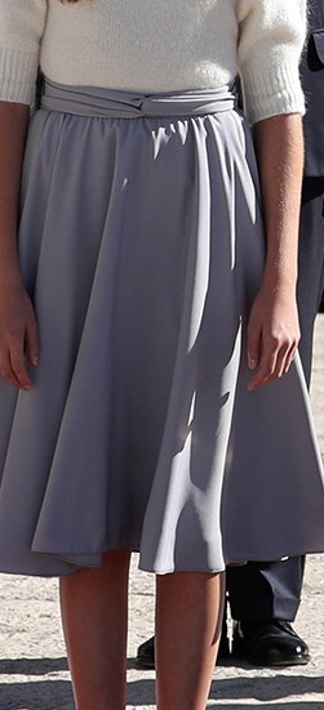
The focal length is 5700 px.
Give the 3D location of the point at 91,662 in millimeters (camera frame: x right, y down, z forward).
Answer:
(-95, 412, 7619)

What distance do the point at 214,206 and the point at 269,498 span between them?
43 cm

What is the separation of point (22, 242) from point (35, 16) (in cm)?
31

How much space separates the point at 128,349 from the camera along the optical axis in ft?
24.7

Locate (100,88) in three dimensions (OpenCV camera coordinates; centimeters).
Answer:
(-8, -36, 762)

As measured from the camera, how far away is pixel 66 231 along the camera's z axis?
24.8 ft

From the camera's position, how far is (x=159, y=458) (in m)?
7.50

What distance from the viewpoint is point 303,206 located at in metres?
9.96

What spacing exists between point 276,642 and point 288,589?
0.34 ft

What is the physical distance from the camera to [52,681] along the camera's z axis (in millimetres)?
9764

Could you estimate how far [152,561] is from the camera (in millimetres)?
7382

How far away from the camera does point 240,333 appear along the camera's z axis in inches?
303

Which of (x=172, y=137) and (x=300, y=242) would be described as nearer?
(x=172, y=137)

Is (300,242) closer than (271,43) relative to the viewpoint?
No

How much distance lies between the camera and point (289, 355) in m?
7.70

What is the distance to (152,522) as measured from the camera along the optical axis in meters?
7.44

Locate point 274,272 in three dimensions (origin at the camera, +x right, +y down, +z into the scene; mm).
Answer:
(151, -111, 7651)

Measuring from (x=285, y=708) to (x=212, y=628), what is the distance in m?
1.77

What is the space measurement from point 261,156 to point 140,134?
266mm

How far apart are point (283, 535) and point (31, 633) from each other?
2760 mm
